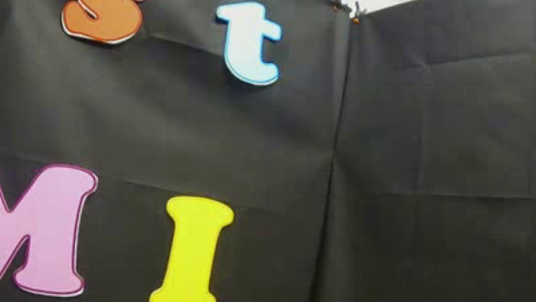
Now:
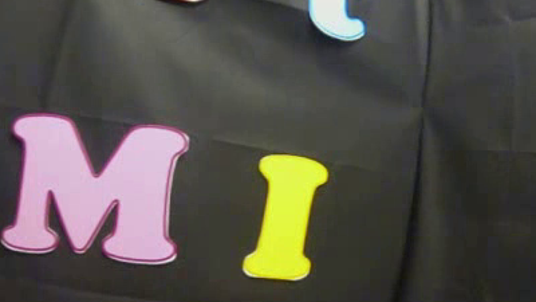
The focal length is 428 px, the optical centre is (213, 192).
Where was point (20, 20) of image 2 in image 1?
out of view
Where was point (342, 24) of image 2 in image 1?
[256, 69]
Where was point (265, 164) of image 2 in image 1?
[172, 205]
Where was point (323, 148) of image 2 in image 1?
[230, 190]
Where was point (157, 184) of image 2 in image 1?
[66, 221]
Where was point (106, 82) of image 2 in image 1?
[24, 120]
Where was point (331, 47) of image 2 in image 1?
[244, 91]
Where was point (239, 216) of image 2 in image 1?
[145, 254]
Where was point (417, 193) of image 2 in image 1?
[324, 233]
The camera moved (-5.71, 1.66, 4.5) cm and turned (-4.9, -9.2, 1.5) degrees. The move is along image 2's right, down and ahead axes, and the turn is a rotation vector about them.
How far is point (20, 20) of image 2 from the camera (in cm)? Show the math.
Match in image 1: out of view, so can't triangulate
Depth by eye ≈ 84.4 cm
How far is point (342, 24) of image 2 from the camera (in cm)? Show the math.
Match in image 1: (256, 69)
Lens distortion: too large to triangulate
Depth by eye ≈ 105.3 cm
